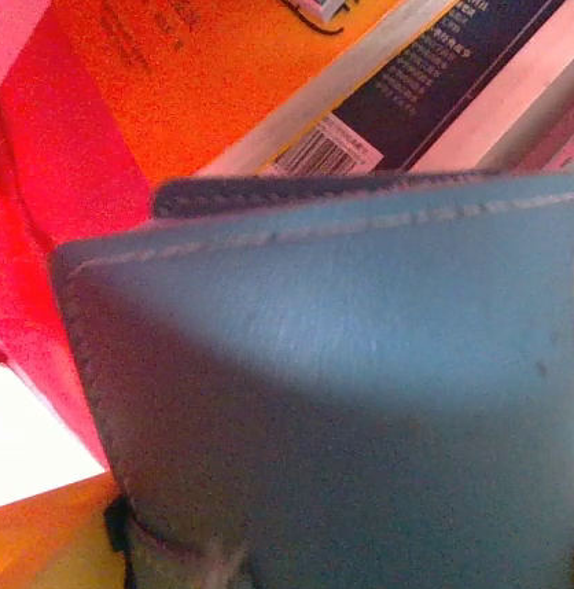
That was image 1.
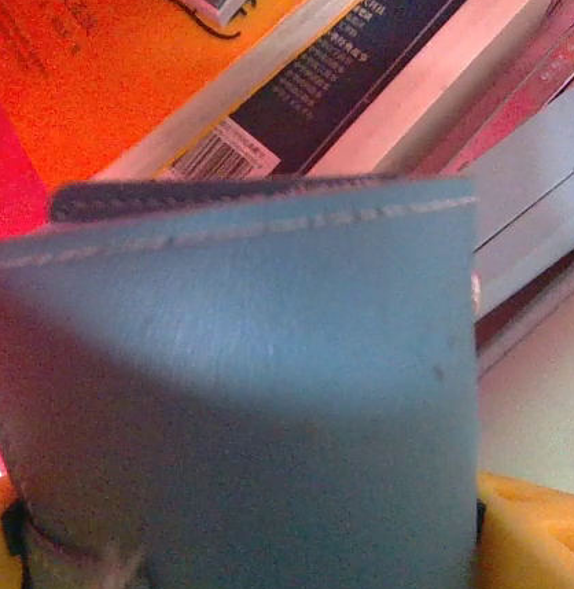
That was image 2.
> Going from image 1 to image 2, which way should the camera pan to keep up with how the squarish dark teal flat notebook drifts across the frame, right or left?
Left.
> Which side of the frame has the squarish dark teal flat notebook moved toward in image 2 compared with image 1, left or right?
Left.
